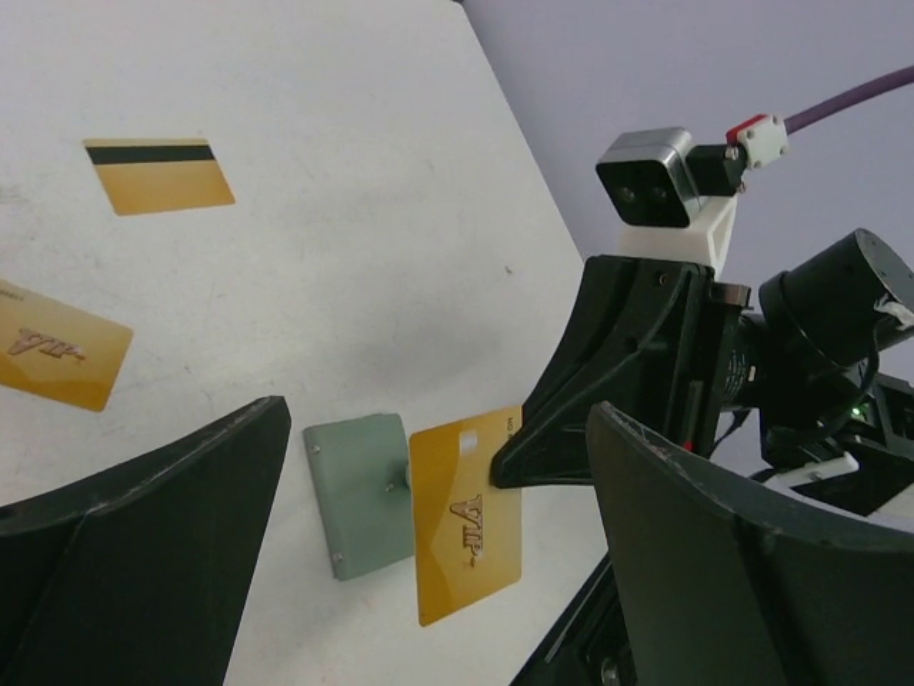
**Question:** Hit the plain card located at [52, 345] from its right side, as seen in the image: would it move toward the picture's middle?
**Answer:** No

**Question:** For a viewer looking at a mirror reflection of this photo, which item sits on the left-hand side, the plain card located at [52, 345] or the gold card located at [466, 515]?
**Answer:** The gold card

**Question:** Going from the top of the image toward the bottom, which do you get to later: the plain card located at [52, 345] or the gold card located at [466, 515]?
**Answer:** The gold card

